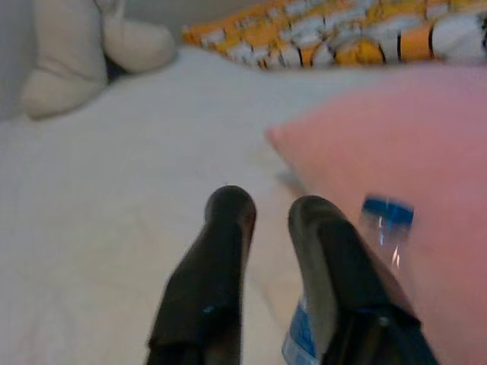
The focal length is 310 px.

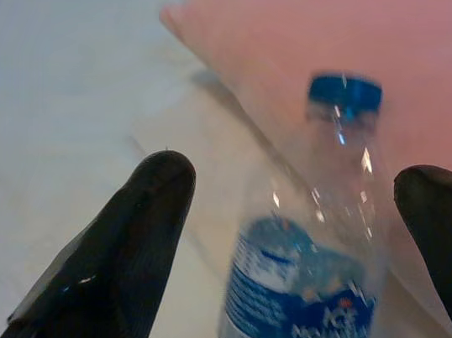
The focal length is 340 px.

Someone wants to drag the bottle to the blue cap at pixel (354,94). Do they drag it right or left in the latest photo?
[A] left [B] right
[B]
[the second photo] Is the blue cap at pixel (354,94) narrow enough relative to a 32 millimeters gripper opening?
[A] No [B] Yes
[B]
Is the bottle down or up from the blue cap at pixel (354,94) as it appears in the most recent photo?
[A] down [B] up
[A]
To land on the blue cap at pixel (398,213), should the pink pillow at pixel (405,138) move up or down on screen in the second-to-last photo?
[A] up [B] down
[B]
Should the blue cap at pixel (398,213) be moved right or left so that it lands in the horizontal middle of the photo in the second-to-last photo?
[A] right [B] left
[B]
